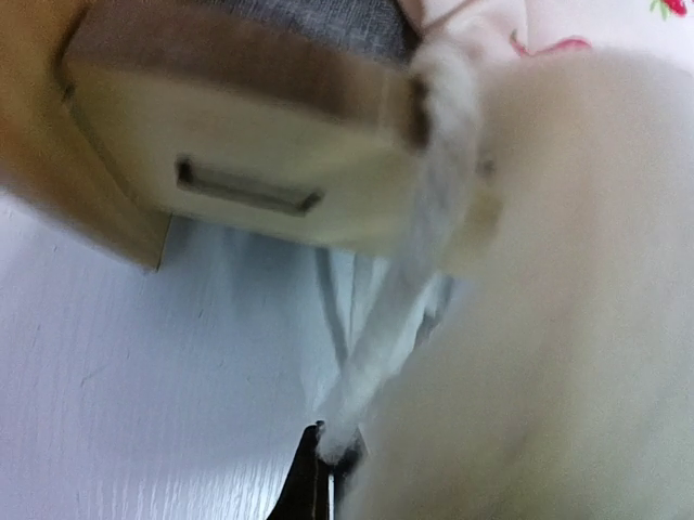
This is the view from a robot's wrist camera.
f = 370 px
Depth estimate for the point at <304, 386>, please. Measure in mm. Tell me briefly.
Roughly 128mm.
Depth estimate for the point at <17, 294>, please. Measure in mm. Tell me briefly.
Roughly 97mm.
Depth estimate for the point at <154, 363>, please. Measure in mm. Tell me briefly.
Roughly 112mm.
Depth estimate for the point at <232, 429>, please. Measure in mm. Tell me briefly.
Roughly 117mm.
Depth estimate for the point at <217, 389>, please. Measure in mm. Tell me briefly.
Roughly 118mm.
